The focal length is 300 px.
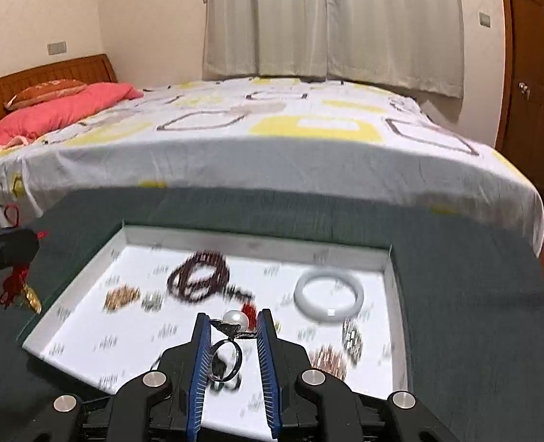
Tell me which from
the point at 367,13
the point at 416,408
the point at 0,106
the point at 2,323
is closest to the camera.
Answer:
the point at 416,408

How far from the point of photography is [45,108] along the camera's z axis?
987 mm

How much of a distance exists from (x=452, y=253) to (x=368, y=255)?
0.517 ft

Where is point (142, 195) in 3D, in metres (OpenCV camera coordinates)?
(-0.249, -0.054, 0.539)

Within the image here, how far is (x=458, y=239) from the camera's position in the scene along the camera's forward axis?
1.290 ft

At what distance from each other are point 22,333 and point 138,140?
51.2cm

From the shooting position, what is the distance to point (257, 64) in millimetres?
1690

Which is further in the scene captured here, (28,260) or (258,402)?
(258,402)

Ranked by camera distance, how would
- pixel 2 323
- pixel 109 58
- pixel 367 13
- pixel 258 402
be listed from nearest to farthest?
pixel 258 402, pixel 2 323, pixel 367 13, pixel 109 58

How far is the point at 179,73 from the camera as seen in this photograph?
1.85 m

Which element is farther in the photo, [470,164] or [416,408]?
[470,164]

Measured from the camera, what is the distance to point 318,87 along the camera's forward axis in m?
1.37

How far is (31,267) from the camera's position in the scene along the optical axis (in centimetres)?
31.2

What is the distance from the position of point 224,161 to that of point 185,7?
1771mm

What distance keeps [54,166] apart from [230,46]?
1.43 m

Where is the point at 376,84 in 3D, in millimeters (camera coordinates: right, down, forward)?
(649, -830, 1597)

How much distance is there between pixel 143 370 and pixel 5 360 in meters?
0.17

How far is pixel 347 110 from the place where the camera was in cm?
78.3

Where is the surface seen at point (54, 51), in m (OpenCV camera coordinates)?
(-1.386, -1.197, 1.344)

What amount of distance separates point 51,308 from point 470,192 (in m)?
0.65

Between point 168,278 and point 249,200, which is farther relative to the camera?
point 249,200

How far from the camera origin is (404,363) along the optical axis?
0.629 feet

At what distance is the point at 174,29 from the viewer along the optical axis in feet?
5.50
